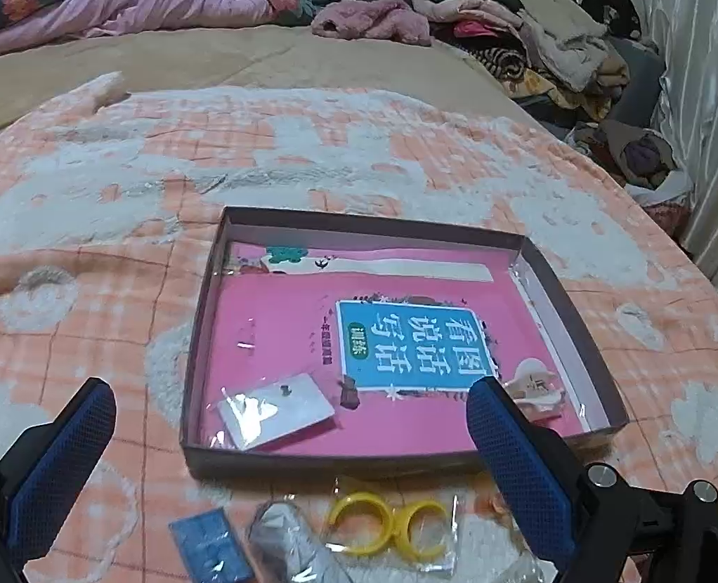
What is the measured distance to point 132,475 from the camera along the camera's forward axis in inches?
8.27

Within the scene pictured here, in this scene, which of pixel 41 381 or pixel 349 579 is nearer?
pixel 349 579

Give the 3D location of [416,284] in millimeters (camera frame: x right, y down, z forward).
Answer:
(52, -6, 389)

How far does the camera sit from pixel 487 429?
0.10 metres

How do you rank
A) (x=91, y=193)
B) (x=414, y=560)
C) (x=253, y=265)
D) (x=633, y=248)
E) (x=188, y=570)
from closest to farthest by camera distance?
(x=188, y=570) < (x=414, y=560) < (x=253, y=265) < (x=91, y=193) < (x=633, y=248)

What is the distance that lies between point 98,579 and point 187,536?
0.203ft

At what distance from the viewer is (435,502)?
0.23 m

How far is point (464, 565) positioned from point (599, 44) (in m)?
2.01

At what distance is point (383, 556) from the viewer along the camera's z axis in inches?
8.46

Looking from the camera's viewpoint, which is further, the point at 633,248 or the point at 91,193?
the point at 633,248

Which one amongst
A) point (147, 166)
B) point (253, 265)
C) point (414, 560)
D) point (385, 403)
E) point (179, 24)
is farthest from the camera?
point (179, 24)

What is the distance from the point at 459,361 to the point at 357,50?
1.08m

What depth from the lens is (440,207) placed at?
50.2 centimetres

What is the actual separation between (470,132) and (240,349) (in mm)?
609

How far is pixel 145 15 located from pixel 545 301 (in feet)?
4.50

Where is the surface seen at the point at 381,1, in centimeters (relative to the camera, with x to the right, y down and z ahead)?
(12.7, -107.2, 136.0)

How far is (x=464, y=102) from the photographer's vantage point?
34.74 inches

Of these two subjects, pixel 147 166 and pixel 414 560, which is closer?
pixel 414 560

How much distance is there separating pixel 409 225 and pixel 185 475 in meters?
0.29

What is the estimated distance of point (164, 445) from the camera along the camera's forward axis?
23.2 centimetres

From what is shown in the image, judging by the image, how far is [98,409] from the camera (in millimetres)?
90

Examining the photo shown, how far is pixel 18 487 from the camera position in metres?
0.06

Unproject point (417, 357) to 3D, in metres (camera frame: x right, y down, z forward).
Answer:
(0.044, 0.049, 0.320)
